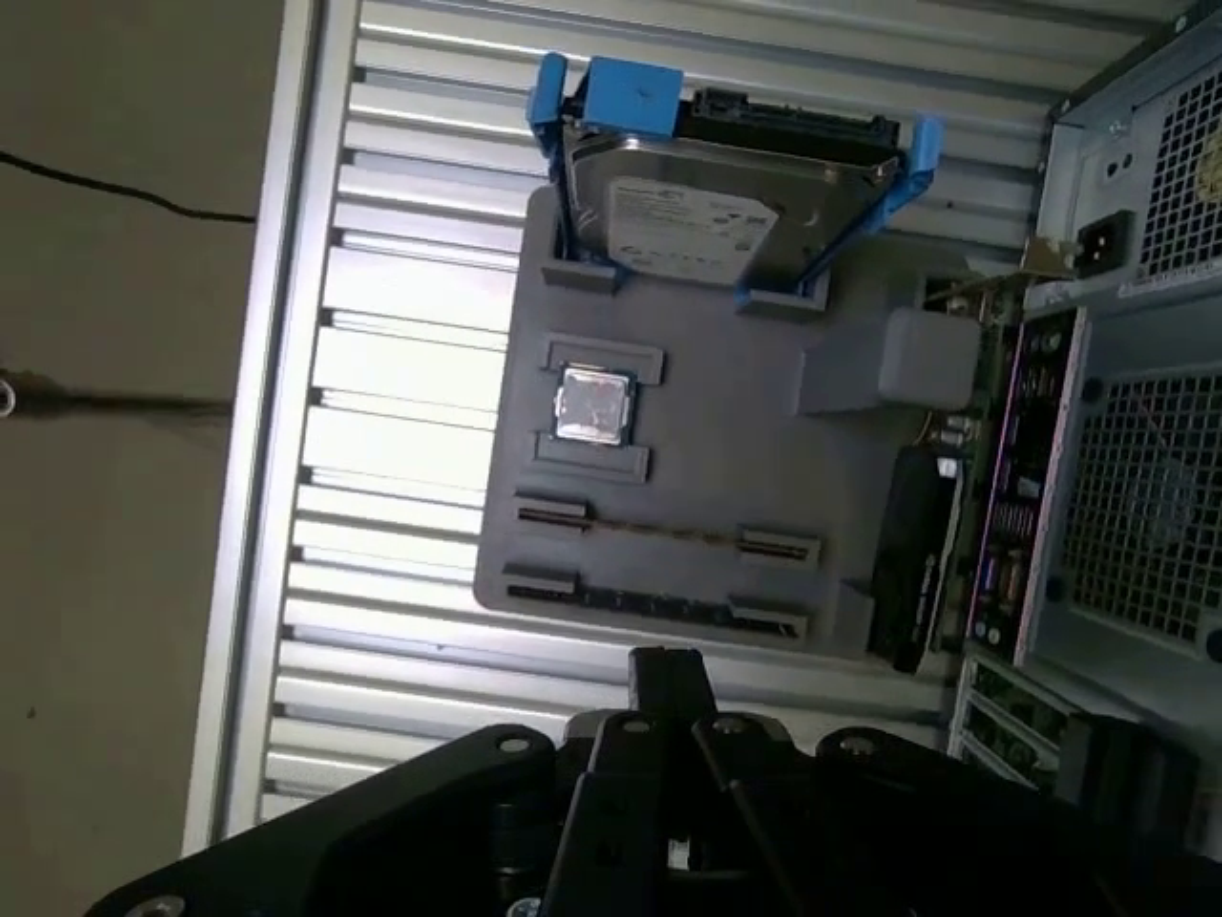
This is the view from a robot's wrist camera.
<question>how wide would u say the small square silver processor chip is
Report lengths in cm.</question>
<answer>approximately 3.6 centimeters</answer>
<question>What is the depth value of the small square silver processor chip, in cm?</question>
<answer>approximately 35.4 centimeters</answer>
